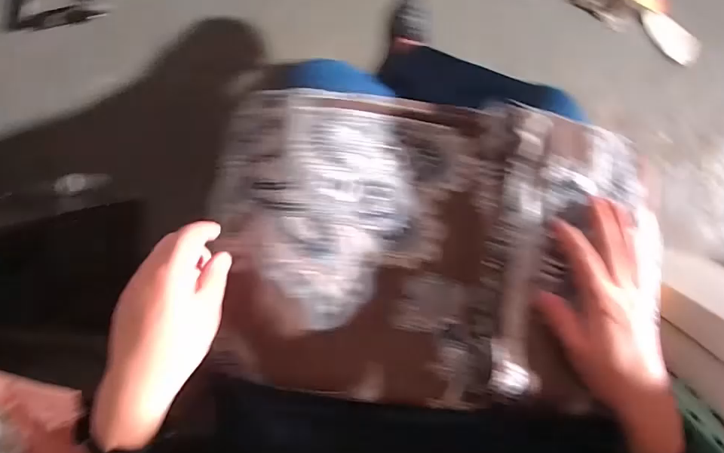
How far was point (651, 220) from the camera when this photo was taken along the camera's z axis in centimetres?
38.4

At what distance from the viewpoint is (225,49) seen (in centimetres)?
115.3

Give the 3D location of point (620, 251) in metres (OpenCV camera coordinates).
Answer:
(0.217, 0.014, 0.344)

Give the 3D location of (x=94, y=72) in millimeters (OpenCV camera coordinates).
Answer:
(-698, -441, 1056)

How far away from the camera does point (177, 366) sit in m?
0.301

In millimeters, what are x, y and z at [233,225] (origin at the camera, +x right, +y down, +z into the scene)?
(-110, -2, 391)

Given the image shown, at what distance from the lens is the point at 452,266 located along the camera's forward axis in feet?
1.246

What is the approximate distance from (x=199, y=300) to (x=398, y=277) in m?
0.159

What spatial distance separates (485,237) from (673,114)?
120.2 centimetres

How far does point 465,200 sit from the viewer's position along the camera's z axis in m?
0.393

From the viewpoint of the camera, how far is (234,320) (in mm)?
368

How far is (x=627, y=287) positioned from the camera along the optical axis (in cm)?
33.1

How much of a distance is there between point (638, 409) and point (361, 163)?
30.0 cm

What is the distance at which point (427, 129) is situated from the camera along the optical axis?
0.406m

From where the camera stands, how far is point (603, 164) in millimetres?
372
